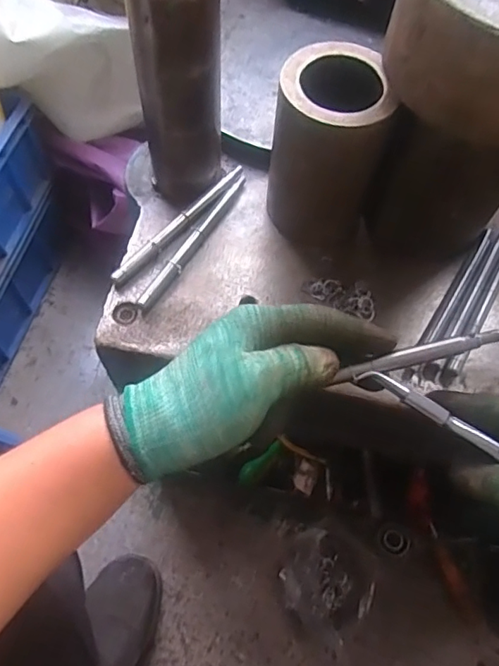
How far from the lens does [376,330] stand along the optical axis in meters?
0.313

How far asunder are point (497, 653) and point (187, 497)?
47.7cm

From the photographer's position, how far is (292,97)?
36.6cm

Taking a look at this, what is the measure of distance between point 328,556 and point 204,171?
560mm

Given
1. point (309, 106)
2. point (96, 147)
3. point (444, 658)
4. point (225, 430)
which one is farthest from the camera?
point (96, 147)

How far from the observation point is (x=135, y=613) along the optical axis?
67.6 cm

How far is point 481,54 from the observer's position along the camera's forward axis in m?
0.283

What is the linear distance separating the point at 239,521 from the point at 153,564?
0.135 metres

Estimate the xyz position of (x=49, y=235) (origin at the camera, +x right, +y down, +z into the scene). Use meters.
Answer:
(-0.340, -0.166, 0.893)

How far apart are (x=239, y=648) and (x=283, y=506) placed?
19.4 centimetres

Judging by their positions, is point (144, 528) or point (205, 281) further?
point (144, 528)

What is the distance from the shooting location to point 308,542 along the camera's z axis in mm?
697

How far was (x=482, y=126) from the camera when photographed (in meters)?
0.321

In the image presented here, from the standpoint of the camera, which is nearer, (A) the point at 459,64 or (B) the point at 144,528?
(A) the point at 459,64

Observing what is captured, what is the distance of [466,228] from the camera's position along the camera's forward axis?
451 millimetres

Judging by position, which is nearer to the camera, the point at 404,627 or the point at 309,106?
the point at 309,106

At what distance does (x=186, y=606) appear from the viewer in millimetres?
727

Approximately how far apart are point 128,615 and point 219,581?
0.133 metres

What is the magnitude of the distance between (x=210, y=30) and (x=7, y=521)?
0.338 metres

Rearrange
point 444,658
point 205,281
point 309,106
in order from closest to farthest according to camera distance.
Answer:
point 309,106, point 205,281, point 444,658

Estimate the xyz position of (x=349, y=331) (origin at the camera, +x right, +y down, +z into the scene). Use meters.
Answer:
(0.059, -0.001, 0.307)

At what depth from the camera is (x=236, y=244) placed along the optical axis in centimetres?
47.2

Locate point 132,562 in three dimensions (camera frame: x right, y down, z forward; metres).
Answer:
(-0.162, 0.316, 0.723)
